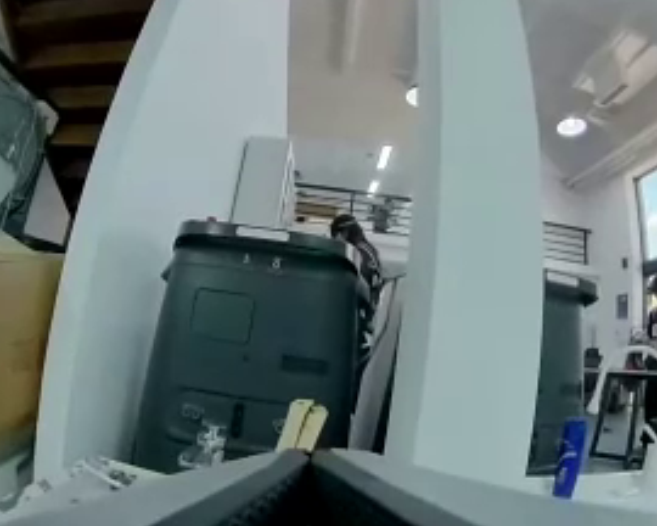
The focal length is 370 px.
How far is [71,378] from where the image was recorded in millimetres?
766

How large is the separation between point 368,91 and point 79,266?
6098 mm

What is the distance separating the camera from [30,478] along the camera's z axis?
0.924 m

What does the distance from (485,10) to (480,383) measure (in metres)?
0.822

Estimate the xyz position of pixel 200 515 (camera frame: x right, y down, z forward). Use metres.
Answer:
(-0.027, 0.054, 0.067)

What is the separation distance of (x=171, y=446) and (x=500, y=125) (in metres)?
1.049

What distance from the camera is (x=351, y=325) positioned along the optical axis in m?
0.977

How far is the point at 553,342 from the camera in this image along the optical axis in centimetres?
93.7

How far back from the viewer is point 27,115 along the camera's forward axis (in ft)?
4.425

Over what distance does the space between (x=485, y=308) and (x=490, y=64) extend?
1.705 feet

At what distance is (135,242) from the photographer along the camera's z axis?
1.016 meters

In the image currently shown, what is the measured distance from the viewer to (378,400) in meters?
1.163

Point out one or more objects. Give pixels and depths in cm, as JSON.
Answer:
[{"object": "black cabinet", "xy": [261, 342], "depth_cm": 88.4}, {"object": "white column", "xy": [475, 220], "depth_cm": 63.4}]

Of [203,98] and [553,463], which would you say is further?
[203,98]

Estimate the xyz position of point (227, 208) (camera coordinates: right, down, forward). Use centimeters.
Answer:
(-55.1, -30.3, 195.2)

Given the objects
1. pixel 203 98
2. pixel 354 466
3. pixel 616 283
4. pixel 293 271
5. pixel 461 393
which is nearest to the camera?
pixel 354 466

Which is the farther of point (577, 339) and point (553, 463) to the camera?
point (577, 339)

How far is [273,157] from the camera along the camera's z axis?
84.14 inches
